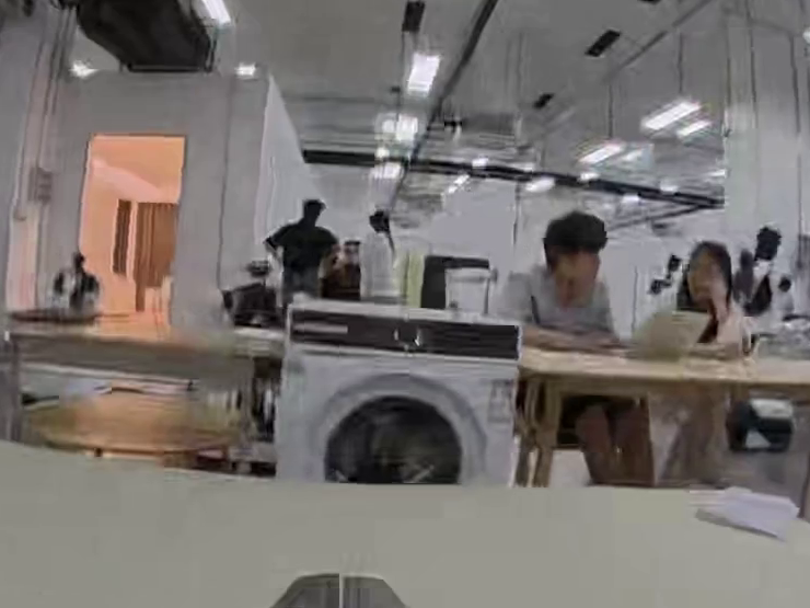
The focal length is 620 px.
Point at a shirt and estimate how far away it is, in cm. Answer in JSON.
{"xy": [532, 293], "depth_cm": 233.5}
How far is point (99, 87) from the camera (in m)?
6.358
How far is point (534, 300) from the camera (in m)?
2.319
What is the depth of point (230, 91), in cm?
641.8
